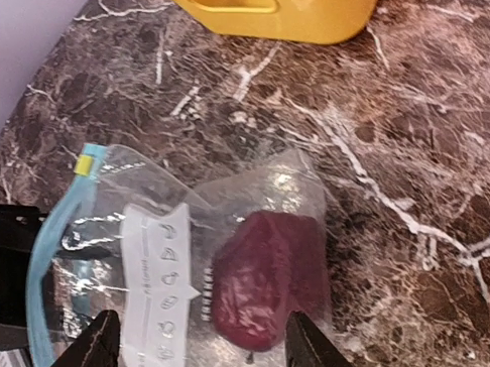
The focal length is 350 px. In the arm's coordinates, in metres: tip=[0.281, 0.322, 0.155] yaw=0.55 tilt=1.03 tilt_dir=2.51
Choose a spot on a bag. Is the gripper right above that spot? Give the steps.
Bag: pixel (227, 293)
Spot straight below the gripper: (320, 315)
Error right in the picture ≈ -0.031 m
Error up in the picture ≈ 0.015 m
Picture right, in the arm's axes = (cos(yaw), sin(yaw)) = (cos(0.55), sin(0.55)) = (0.853, 0.523)
Picture up, in the arm's axes = (-sin(yaw), cos(yaw)) = (-0.523, 0.853)
Move = error right * picture right + error up * picture up = -0.031 * (0.853, 0.523) + 0.015 * (-0.523, 0.853) = (-0.034, -0.003) m
New position = tip + move = (0.281, 0.322) + (-0.034, -0.003) = (0.247, 0.319) m
Distance to move = sqrt((-0.034)^2 + (-0.003)^2) = 0.034 m
Lined up (within 0.02 m)? 0.034 >= 0.02, so no
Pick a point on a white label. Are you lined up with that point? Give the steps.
White label: pixel (155, 242)
Spot straight below the gripper: (320, 315)
Error right in the picture ≈ -0.057 m
Error up in the picture ≈ 0.041 m
Picture right, in the arm's axes = (cos(yaw), sin(yaw)) = (cos(0.55), sin(0.55)) = (0.853, 0.523)
Picture up, in the arm's axes = (-sin(yaw), cos(yaw)) = (-0.523, 0.853)
Move = error right * picture right + error up * picture up = -0.057 * (0.853, 0.523) + 0.041 * (-0.523, 0.853) = (-0.070, 0.005) m
New position = tip + move = (0.281, 0.322) + (-0.070, 0.005) = (0.211, 0.327) m
Distance to move = sqrt((-0.070)^2 + 0.005^2) = 0.070 m
Lined up (within 0.02 m)? 0.070 >= 0.02, so no
